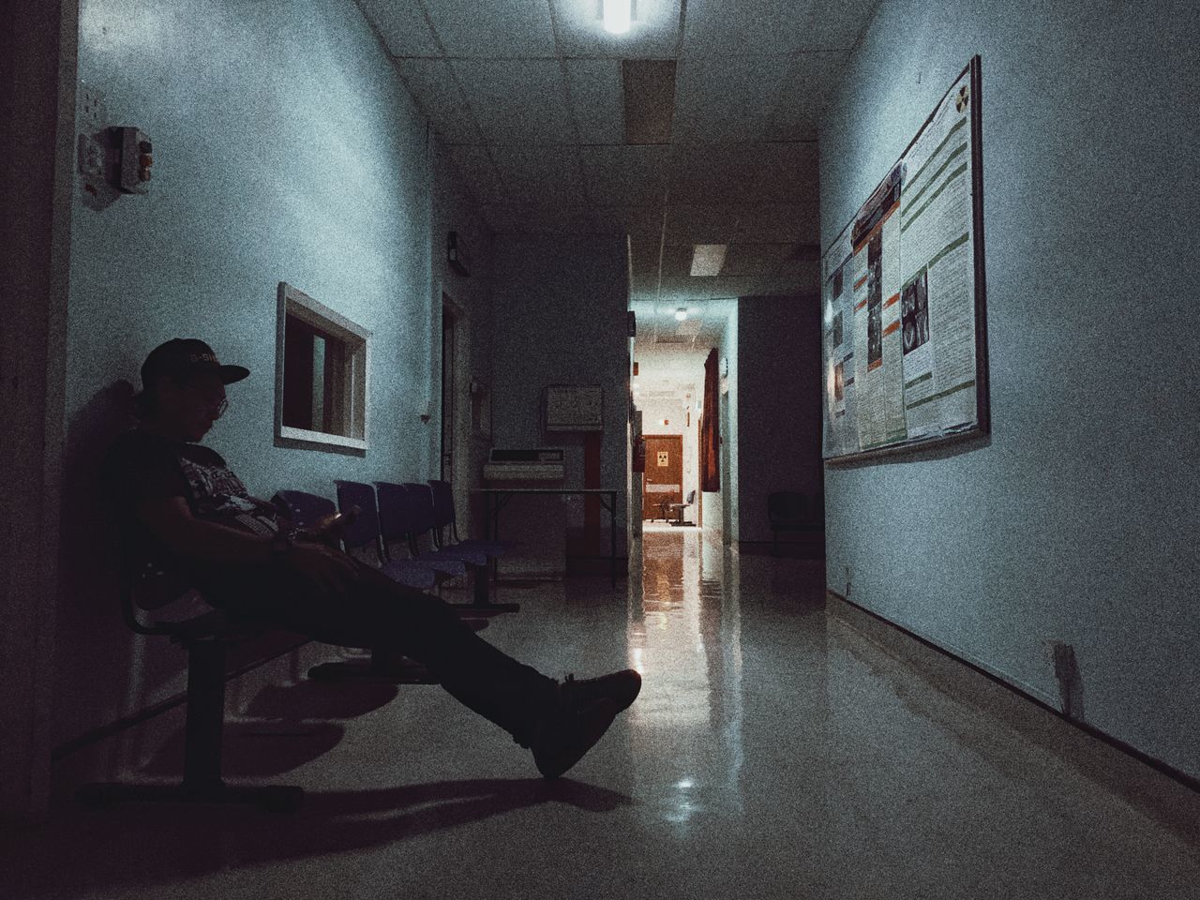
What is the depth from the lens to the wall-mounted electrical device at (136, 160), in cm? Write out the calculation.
Edges: (133, 126), (135, 194)
Actual size parallel to the image plane ≈ 17.4 cm
Size in pixels = sqrt((135 - 133)^2 + (194 - 126)^2) = 68 px
Focal length ≈ 760 px
Distance = focal length * actual size / size in pixels = 760 * 17.4 / 68 = 194.5 cm
